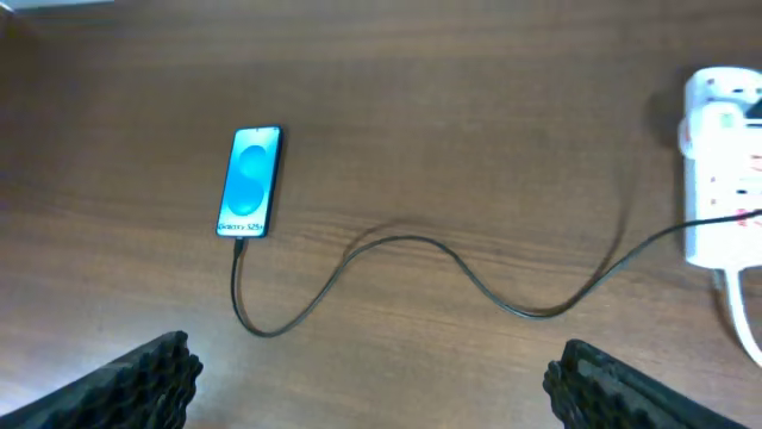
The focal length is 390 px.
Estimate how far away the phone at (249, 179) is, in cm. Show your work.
True size ≈ 16.0 cm
Edge pixels: (240, 237), (259, 126)
Size in pixels = √((259 - 240)² + (237 - 126)²) = 113 px
Depth = focal length × true size / size in pixels = 390 × 16.0 / 113 = 55.2 cm
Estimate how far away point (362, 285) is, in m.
0.456
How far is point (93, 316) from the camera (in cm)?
53.8
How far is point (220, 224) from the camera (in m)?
0.522
